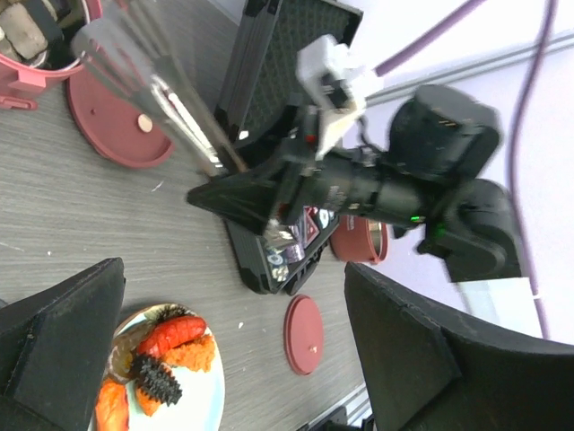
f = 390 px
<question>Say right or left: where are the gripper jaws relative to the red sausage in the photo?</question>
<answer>Right</answer>
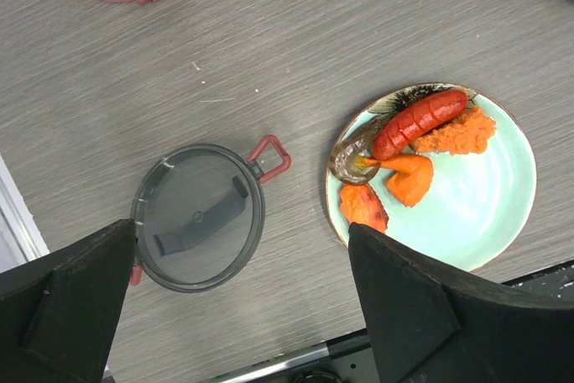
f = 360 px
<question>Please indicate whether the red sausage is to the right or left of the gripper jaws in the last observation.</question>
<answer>Right</answer>
